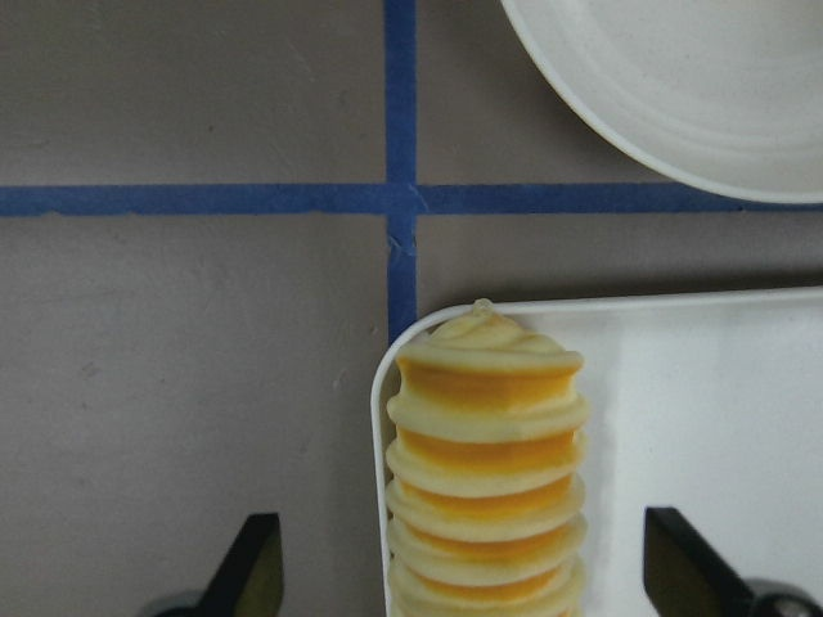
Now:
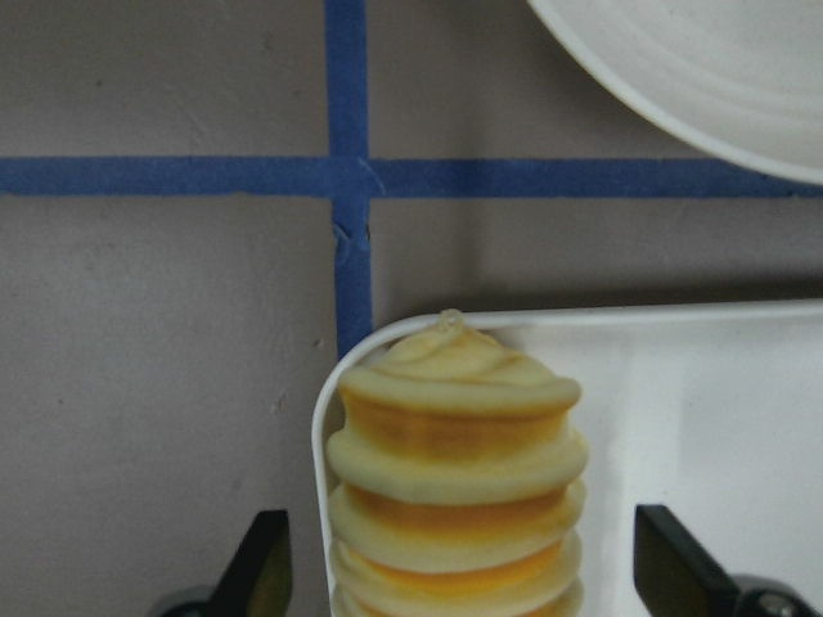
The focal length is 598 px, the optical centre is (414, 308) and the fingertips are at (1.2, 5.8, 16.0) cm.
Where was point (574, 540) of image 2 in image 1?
[579, 481]
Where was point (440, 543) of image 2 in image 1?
[479, 473]
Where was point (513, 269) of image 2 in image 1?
[528, 269]
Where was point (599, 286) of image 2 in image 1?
[595, 281]
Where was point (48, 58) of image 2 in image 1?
[172, 109]
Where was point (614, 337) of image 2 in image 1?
[607, 322]
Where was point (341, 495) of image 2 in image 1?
[399, 443]
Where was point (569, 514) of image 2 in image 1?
[575, 455]
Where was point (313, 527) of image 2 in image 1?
[366, 484]
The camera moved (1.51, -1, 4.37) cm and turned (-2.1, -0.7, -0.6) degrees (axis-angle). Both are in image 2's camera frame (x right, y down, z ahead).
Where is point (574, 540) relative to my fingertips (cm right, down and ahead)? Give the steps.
Same point in image 1: (579, 481)
Lens distortion: small
Without the rotation = (579, 481) rotated by (2.1, 0.7, 0.6) degrees = (584, 460)
Shift in y = 460 - 540 = -80 px
Pixels from centre = 460 - 308 = 152 px
Depth = (focal length * move down - pixels from centre * move ahead) / shift = (598 * (-1) - 152 * 4.37) / (-80) = (-598 - 664.24) / (-80) = -1262.24 / (-80) = 15.8 cm
Right of the camera = (x - centre x) * depth / focal length = (574 - 414) * 15.8 / 598 = 4.2 cm
Down from the camera = (y - centre y) * depth / focal length = (540 - 308) * 15.8 / 598 = 6.1 cm
Offset = (right, down, depth) - fingertips = (4.2, 6.1, 15.8) - (1.2, 5.8, 16.0) = (3.0, 0.3, -0.2) cm
Between the fingers? maybe
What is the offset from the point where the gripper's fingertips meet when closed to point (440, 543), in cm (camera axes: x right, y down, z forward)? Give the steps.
Same point in image 1: (479, 473)
Lens distortion: small
Without the rotation = (479, 473) rotated by (2.1, 0.7, 0.6) degrees = (484, 451)
Shift in y = 451 - 543 = -92 px
Pixels from centre = 451 - 308 = 143 px
Depth = (focal length * move down - pixels from centre * move ahead) / shift = (598 * (-1) - 143 * 4.37) / (-92) = (-598 - 624.91) / (-92) = -1222.91 / (-92) = 13.3 cm
Right of the camera = (x - centre x) * depth / focal length = (440 - 414) * 13.3 / 598 = 0.6 cm
Down from the camera = (y - centre y) * depth / focal length = (543 - 308) * 13.3 / 598 = 5.2 cm
Offset = (right, down, depth) - fingertips = (0.6, 5.2, 13.3) - (1.2, 5.8, 16.0) = (-0.6, -0.6, -2.7) cm
Between the fingers? maybe
